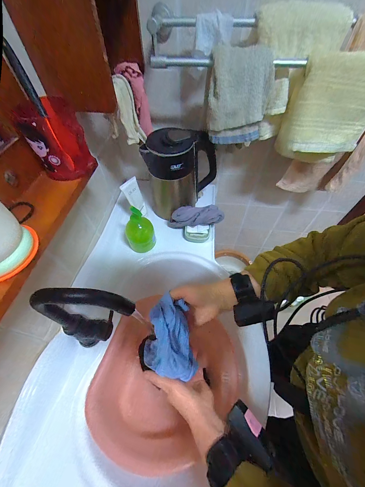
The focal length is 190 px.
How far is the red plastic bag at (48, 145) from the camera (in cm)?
32.6
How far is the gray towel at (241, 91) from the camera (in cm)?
44.3
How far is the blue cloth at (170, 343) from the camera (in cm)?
36.3
